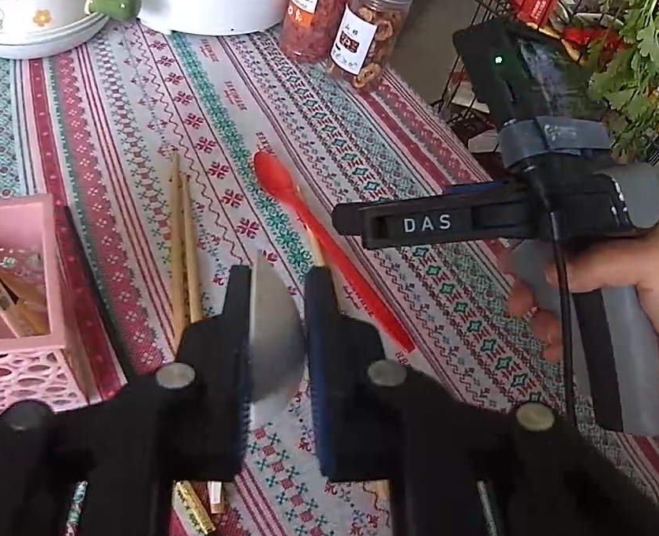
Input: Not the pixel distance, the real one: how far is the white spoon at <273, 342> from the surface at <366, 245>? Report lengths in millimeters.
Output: distance from the white spoon at <273, 342> to the surface at <366, 245> is roughly 102 mm
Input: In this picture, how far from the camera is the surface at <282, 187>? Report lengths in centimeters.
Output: The depth of the surface at <282, 187> is 36 cm.
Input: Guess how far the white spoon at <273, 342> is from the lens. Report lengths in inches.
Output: The camera sees the white spoon at <273, 342> at a depth of 5 in.
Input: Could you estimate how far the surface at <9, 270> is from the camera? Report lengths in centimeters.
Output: The depth of the surface at <9, 270> is 21 cm.
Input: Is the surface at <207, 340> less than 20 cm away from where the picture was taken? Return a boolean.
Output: True
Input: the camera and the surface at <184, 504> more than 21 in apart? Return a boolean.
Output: False
